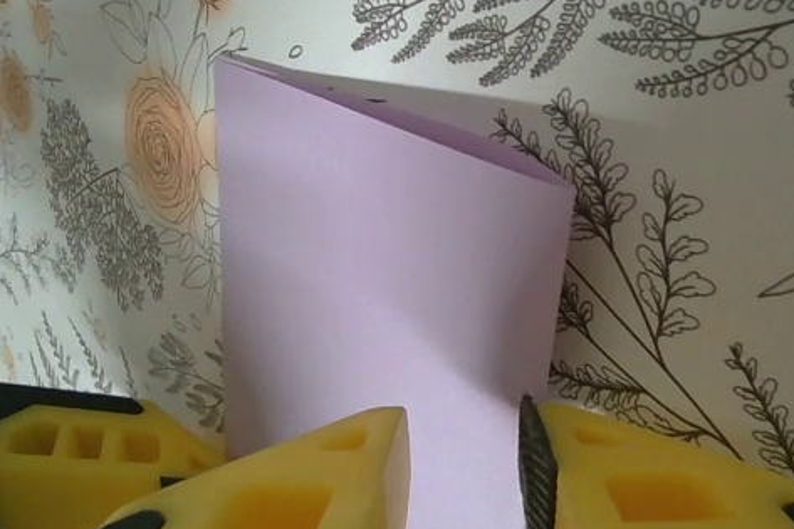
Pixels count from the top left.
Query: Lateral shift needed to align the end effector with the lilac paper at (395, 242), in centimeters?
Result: 1.3 to the left
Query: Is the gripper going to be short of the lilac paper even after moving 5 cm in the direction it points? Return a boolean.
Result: False
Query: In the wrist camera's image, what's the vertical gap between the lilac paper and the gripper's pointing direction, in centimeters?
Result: 1.4 up
